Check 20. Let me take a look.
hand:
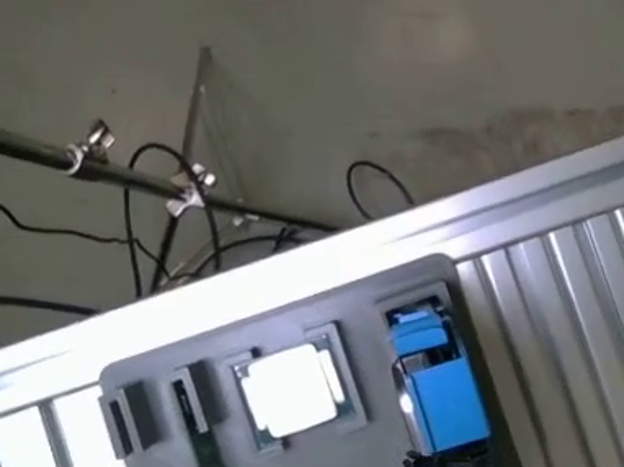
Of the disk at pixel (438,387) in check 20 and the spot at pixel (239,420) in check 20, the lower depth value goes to the disk at pixel (438,387) in check 20.
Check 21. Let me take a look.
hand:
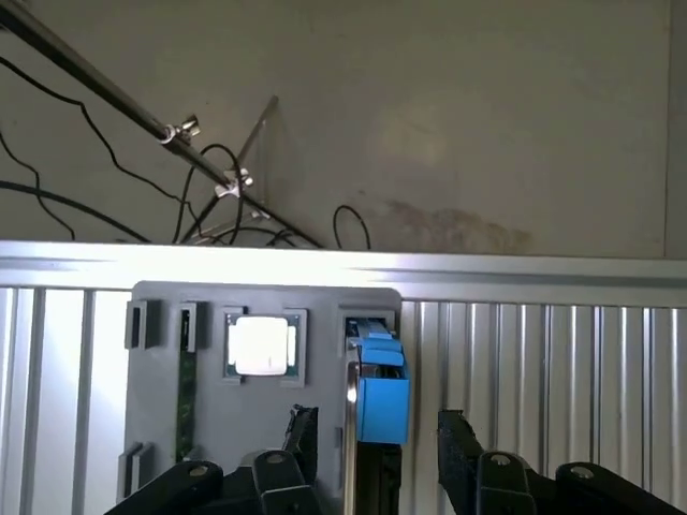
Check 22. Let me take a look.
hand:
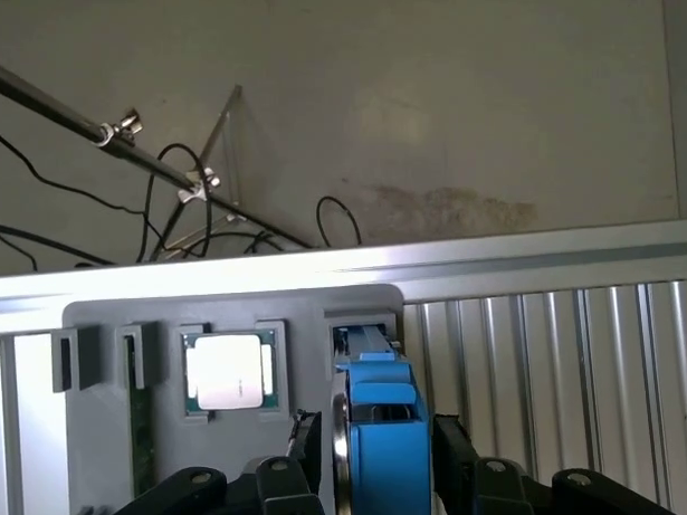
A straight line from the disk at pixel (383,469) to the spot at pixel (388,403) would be 0.017 m long.
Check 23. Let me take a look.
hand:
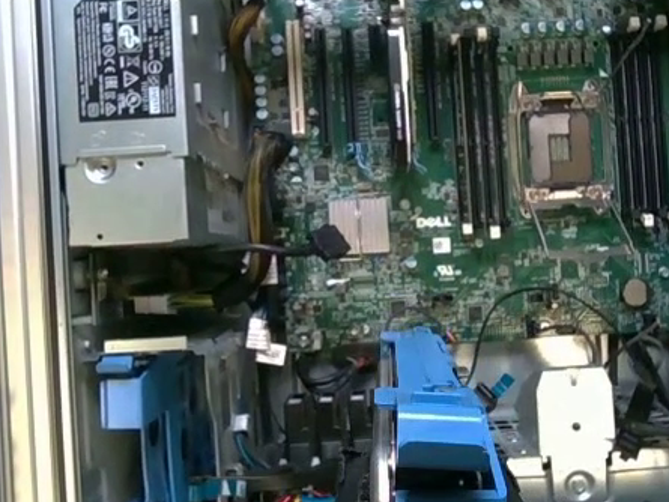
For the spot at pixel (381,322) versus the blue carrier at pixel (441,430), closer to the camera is the blue carrier at pixel (441,430).
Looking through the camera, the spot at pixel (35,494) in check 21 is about 0.323 m away.
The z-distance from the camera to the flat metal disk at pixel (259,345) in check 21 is 0.308 m.
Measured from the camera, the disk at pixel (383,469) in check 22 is 0.114 m away.
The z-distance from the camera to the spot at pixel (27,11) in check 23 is 0.496 m.
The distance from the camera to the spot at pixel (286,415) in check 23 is 0.383 m.
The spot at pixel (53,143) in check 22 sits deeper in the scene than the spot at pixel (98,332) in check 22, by 0.880 m.
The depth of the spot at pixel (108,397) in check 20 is 0.346 m.
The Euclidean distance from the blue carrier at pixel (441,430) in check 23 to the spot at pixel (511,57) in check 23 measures 0.396 m.
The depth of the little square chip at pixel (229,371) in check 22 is 0.251 m.
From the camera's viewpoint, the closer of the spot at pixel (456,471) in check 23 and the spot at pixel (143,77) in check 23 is the spot at pixel (456,471) in check 23.
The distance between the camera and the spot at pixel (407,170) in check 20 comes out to 1.199 m.
